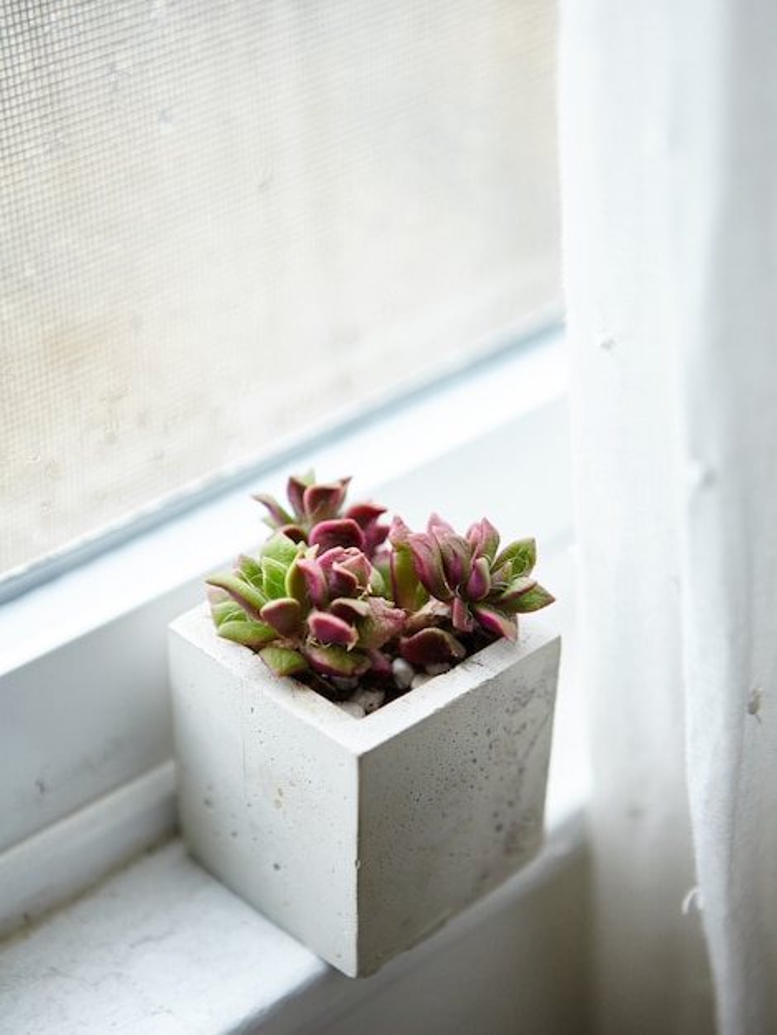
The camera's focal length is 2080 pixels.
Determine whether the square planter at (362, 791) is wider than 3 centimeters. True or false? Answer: True
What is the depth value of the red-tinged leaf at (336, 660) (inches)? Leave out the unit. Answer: 21.5
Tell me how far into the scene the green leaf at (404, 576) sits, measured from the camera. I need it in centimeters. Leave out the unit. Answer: 56.2
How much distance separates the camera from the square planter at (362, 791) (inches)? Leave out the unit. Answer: 21.4
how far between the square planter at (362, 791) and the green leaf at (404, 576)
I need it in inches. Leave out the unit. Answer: 2.3
